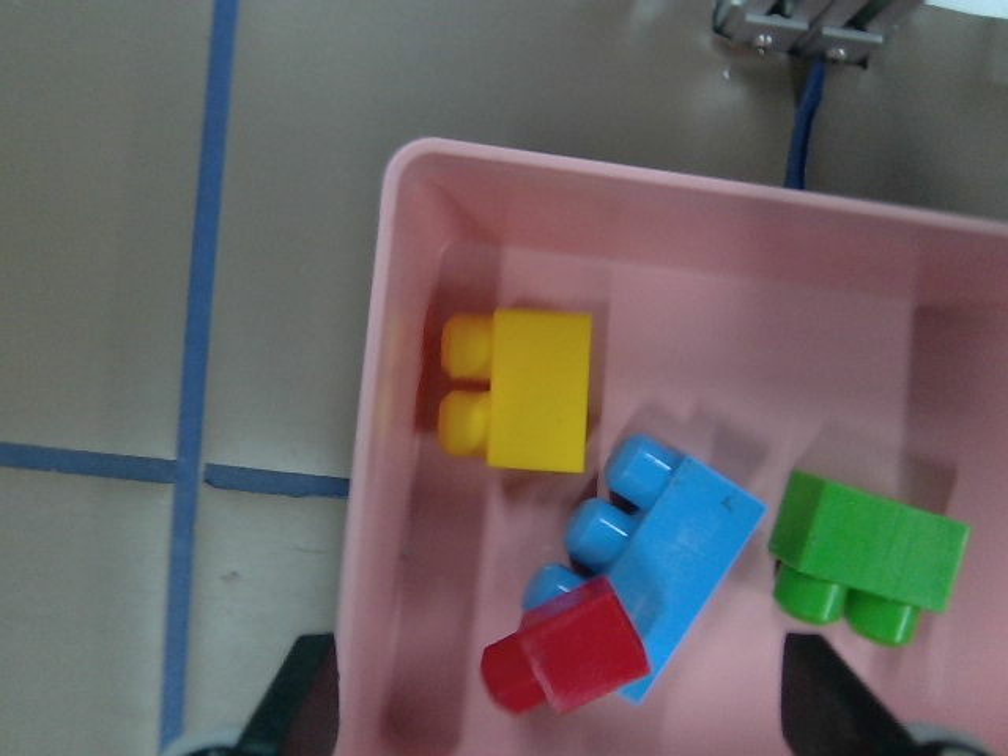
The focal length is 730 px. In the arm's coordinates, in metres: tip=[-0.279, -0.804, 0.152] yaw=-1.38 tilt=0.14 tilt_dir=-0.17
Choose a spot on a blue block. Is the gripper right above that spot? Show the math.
Blue block: pixel (667, 552)
Spot straight below the gripper: (522, 521)
Offset right in the picture ≈ 0.055 m
Offset up in the picture ≈ -0.007 m
Picture right, in the arm's axes = (cos(yaw), sin(yaw)) = (cos(-1.38), sin(-1.38)) = (0.190, -0.982)
Picture up, in the arm's axes = (-sin(yaw), cos(yaw)) = (0.982, 0.190)
Move = offset right * picture right + offset up * picture up = 0.055 * (0.190, -0.982) + (-0.007) * (0.982, 0.190) = (0.004, -0.055) m
New position = tip + move = (-0.279, -0.804) + (0.004, -0.055) = (-0.275, -0.859) m
Distance to move = sqrt(0.004^2 + (-0.055)^2) = 0.055 m
Lined up (within 0.02 m)? 0.055 >= 0.02, so no
